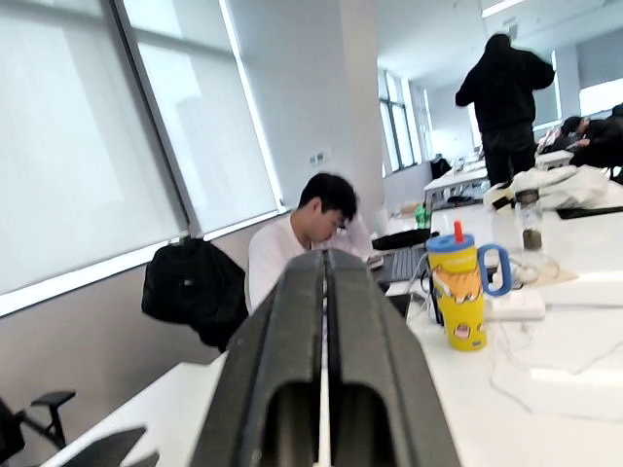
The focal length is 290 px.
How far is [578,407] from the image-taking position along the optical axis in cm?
37.6

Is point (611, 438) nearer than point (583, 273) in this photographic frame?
Yes

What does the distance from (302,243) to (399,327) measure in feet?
3.638

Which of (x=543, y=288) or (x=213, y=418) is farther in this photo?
(x=543, y=288)

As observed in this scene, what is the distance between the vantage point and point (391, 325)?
0.213 ft

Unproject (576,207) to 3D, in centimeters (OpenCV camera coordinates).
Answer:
(101.6, -15.3, 114.9)

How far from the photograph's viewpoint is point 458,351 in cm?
55.7

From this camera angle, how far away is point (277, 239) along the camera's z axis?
1080mm

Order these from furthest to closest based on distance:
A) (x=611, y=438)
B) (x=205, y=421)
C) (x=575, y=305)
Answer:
(x=575, y=305) > (x=611, y=438) > (x=205, y=421)

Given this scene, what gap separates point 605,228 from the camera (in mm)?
907

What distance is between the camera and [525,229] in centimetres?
92.4

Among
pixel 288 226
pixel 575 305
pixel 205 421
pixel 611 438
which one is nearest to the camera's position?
pixel 205 421

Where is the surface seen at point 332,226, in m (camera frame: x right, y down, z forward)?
(0.062, -0.080, 1.127)

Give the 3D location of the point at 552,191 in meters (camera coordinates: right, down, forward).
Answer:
(0.955, -0.226, 1.195)

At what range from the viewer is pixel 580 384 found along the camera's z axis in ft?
1.334

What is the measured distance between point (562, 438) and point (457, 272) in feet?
0.834

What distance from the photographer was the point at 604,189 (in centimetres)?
108.2

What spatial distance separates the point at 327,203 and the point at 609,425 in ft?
2.944

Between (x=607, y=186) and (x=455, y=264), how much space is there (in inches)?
41.77

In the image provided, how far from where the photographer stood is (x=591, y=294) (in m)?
0.602

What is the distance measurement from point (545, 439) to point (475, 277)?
0.245 metres

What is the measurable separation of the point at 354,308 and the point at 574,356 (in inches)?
22.90
